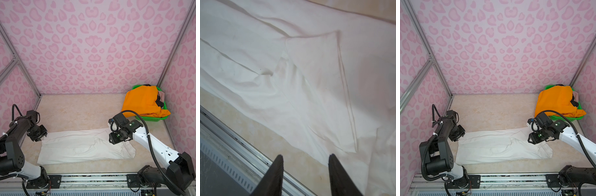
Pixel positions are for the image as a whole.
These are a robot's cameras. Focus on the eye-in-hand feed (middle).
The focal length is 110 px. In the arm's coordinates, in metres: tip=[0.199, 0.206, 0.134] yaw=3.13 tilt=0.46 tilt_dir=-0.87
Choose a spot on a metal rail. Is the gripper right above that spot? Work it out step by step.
Metal rail: at (225, 135)
Going straight down, the gripper lands at: (323, 117)
Error right in the picture ≈ -0.262 m
Error up in the picture ≈ -0.071 m
Picture right, in the arm's axes = (cos(yaw), sin(yaw)) = (cos(3.13), sin(3.13)) = (-1.000, 0.012)
Picture up, in the arm's axes = (-sin(yaw), cos(yaw)) = (-0.012, -1.000)
Move = error right * picture right + error up * picture up = -0.262 * (-1.000, 0.012) + (-0.071) * (-0.012, -1.000) = (0.263, 0.068) m
New position = tip + move = (0.199, 0.206) + (0.263, 0.068) = (0.462, 0.274) m
Distance to move = sqrt(0.263^2 + 0.068^2) = 0.272 m
Lined up (within 0.02 m)? 0.272 >= 0.02, so no
